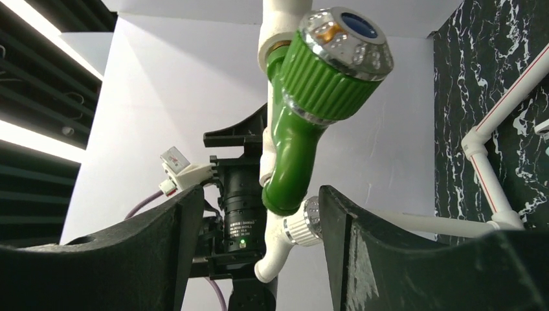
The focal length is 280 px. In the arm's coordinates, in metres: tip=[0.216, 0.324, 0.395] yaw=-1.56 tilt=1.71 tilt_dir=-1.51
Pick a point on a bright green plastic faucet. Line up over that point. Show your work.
Bright green plastic faucet: at (328, 69)
Where the gripper would land: right of the picture
Gap right in the picture ≈ 0.009 m (as if seen from straight overhead; perspective puts the point's pixel left of the landing spot)
Gap up in the picture ≈ -0.071 m
Picture right, in the arm's axes = (cos(yaw), sin(yaw)) = (cos(-1.56), sin(-1.56)) = (0.011, -1.000)
Picture up, in the arm's axes = (-sin(yaw), cos(yaw)) = (1.000, 0.011)
Move = gap right × picture right + gap up × picture up = 0.009 × (0.011, -1.000) + (-0.071) × (1.000, 0.011) = (-0.071, -0.010) m
New position = tip + move = (0.216, 0.324) + (-0.071, -0.010) = (0.145, 0.314) m
Length of the move = √((-0.071)² + (-0.010)²) = 0.072 m
Lined up to begin with (within 0.02 m)? 0.072 ≥ 0.02, so no
